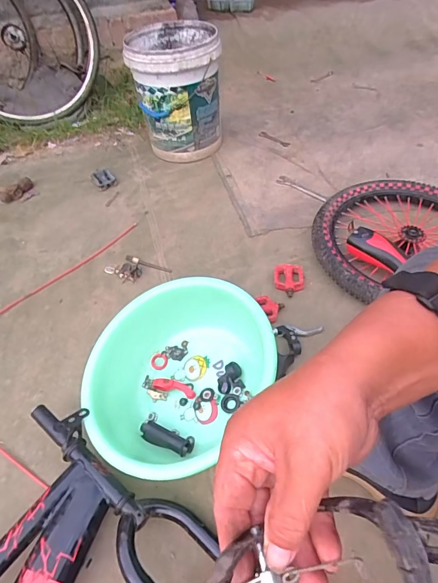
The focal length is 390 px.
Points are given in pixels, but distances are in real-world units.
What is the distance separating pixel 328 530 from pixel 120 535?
0.467m

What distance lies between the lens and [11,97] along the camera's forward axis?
1.642m

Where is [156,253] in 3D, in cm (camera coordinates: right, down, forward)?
(-17.5, -10.8, 109.8)

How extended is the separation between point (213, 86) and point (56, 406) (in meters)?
1.084

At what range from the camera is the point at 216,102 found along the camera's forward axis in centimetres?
132.5

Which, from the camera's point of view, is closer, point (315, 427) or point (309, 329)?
point (315, 427)

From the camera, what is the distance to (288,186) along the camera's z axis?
129.2cm

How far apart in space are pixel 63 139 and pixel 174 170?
0.521m

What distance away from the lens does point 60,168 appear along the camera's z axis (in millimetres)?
1455

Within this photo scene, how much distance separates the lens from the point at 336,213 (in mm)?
1068

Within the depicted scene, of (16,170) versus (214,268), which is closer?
(214,268)

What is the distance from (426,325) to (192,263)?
0.843 metres

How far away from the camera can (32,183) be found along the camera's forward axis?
1350 millimetres

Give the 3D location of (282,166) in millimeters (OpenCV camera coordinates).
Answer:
(227, -444, 1364)

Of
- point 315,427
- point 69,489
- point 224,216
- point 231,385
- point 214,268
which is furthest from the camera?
point 224,216

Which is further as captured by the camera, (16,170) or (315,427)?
(16,170)

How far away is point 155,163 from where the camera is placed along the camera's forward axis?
1438 mm

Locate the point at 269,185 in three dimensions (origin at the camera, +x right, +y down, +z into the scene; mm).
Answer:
(174, -362, 1310)

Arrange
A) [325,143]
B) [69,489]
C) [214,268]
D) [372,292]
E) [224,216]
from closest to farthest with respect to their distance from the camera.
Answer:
1. [69,489]
2. [372,292]
3. [214,268]
4. [224,216]
5. [325,143]

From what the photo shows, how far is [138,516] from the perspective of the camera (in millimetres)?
609

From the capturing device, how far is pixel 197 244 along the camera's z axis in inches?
43.74

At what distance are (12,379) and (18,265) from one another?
0.372 m

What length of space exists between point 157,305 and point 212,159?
0.825m
